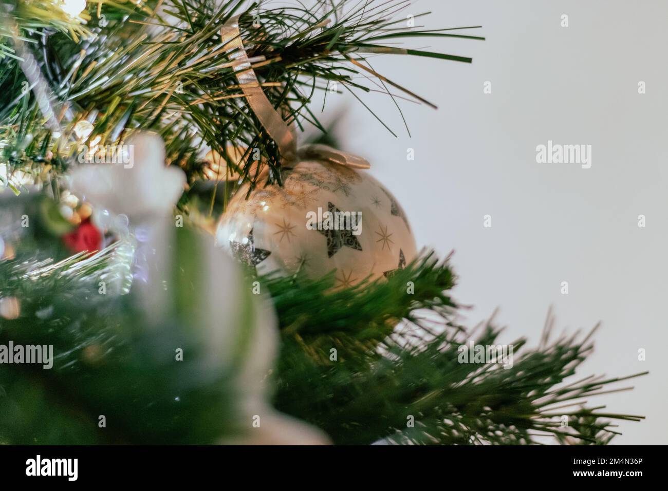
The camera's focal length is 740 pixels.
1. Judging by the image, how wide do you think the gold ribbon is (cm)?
0.8 cm.
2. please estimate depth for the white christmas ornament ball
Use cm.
29.8 cm.
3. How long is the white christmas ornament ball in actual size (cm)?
7.8 cm.
